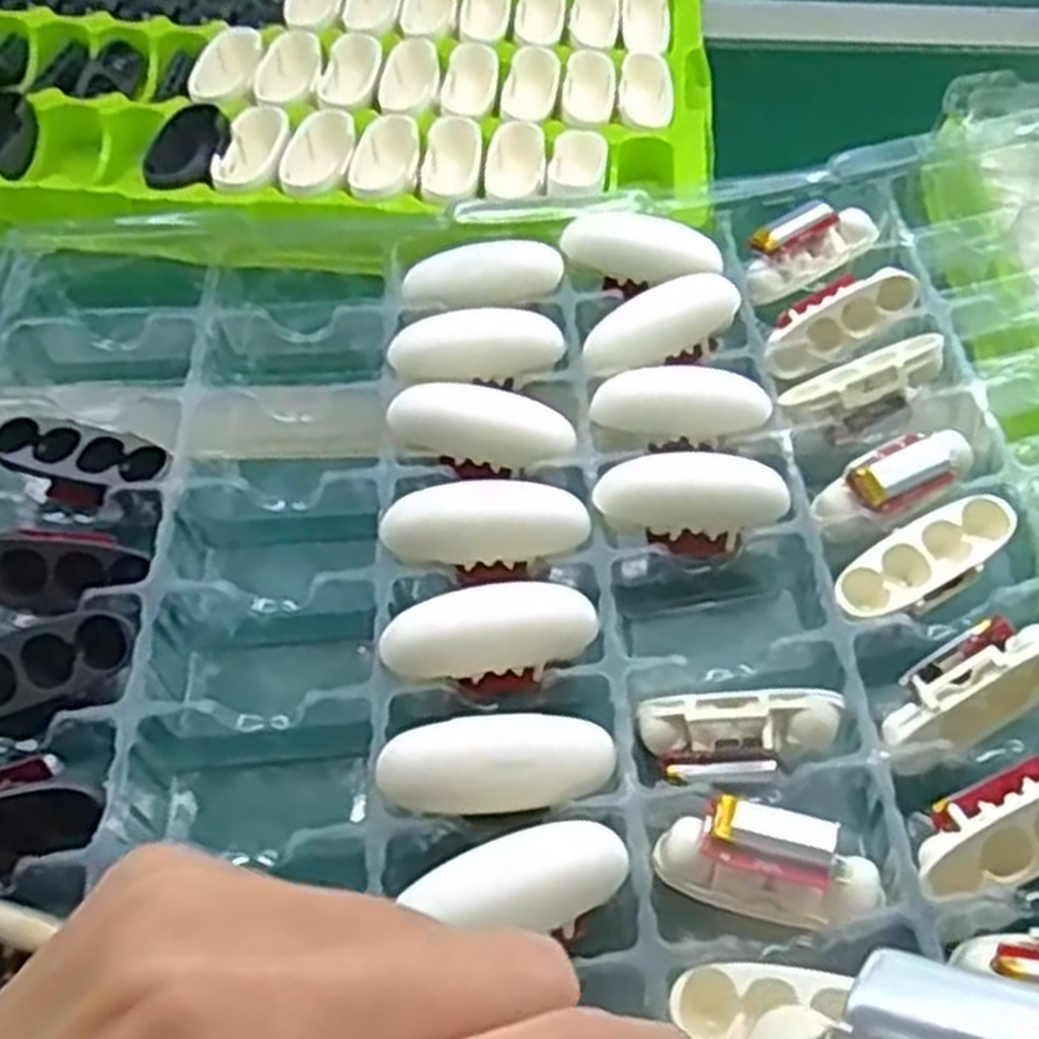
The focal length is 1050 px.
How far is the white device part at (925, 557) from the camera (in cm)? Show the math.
Opposite edges: (845, 614), (1008, 503)
True size: about 6.5 cm
Size in pixels = sqrt((1008 - 845)^2 + (614 - 503)^2) = 197 px
Distance from the camera = focal length * true size / size in pixels = 1050 * 6.5 / 197 = 34.6 cm
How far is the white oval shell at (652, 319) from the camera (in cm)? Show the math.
Opposite edges: (581, 354), (740, 297)
True size: about 6.7 cm
Size in pixels = sqrt((740 - 581)^2 + (354 - 297)^2) = 169 px
Distance from the camera = focal length * true size / size in pixels = 1050 * 6.7 / 169 = 41.6 cm
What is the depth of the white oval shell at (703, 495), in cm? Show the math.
Opposite edges: (591, 493), (790, 497)
True size: about 6.9 cm
Size in pixels = sqrt((790 - 591)^2 + (497 - 493)^2) = 199 px
Distance from the camera = focal length * true size / size in pixels = 1050 * 6.9 / 199 = 36.4 cm
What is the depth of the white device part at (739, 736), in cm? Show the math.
Opposite edges: (637, 735), (843, 722)
True size: about 6.2 cm
Size in pixels = sqrt((843 - 637)^2 + (735 - 722)^2) = 206 px
Distance from the camera = focal length * true size / size in pixels = 1050 * 6.2 / 206 = 31.6 cm
